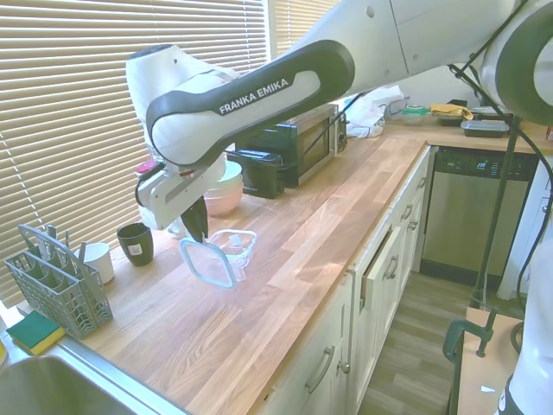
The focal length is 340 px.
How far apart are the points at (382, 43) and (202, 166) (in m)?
0.24
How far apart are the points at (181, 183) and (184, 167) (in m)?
0.16
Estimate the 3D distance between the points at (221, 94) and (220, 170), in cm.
30.1
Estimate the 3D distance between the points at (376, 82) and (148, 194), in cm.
35.4
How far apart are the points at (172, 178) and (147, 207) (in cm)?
6.1
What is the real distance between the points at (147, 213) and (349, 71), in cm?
36.2
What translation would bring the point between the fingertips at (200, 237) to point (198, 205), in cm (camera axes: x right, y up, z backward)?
0.6, 6.3, 4.9
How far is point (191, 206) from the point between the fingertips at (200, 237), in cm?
9.1
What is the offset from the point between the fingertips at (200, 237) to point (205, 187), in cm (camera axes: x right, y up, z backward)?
2.0, 9.7, 5.4
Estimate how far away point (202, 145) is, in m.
0.40
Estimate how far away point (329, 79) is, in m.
0.34
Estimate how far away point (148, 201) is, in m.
0.52
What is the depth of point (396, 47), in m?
0.34
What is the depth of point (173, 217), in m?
0.57
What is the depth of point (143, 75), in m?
0.46
